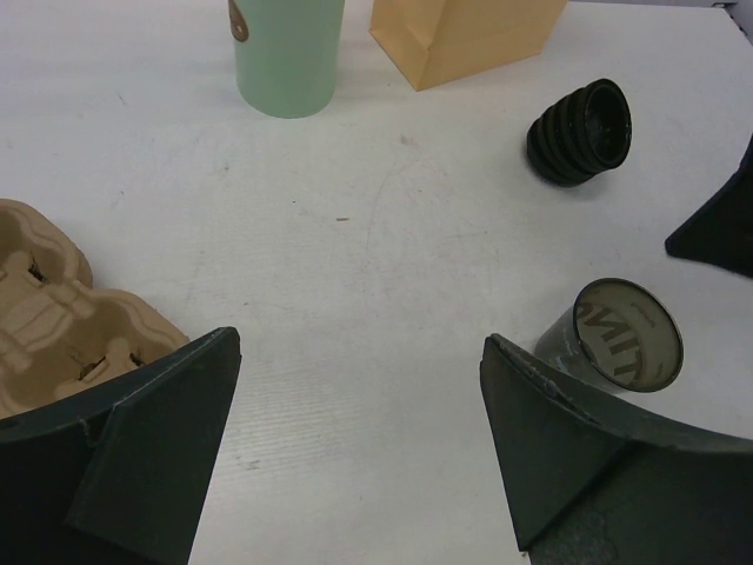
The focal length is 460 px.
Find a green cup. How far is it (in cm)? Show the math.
Position in the image: (288, 60)
Endpoints: (235, 59), (335, 59)
Apparent size = 335 - 235 = 100 px
Actual size ~ 9.8 cm
Distance = focal length * actual size / apparent size = 460 * 9.8 / 100 = 45.1 cm
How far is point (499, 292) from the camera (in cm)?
44.2
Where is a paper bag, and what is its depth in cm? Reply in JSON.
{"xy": [471, 35], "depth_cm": 51.1}
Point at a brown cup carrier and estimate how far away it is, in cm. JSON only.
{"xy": [47, 319], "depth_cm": 29.4}
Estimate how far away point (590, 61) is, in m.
0.624
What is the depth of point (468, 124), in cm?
53.1
